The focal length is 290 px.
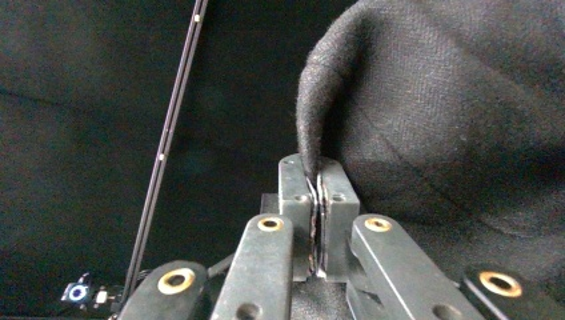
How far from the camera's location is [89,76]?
1.003m

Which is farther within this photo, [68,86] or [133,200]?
[133,200]

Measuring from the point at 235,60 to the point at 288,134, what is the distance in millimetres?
366

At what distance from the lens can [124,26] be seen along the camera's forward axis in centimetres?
98.7

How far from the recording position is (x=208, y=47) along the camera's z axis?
1.073 meters

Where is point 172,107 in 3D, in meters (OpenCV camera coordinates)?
(-0.404, -0.199, 1.073)

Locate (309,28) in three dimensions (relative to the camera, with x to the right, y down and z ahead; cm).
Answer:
(11.3, -52.4, 114.4)

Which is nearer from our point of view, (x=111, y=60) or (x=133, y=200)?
(x=111, y=60)

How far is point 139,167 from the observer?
1122mm

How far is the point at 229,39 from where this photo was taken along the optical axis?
108.4cm

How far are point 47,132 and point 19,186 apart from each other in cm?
22.6

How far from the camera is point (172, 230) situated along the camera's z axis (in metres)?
1.231

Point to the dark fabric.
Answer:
[427,114]

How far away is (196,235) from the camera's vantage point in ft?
4.159

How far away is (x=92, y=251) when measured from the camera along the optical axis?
1170mm

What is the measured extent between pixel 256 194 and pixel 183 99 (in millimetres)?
498

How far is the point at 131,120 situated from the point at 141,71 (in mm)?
185
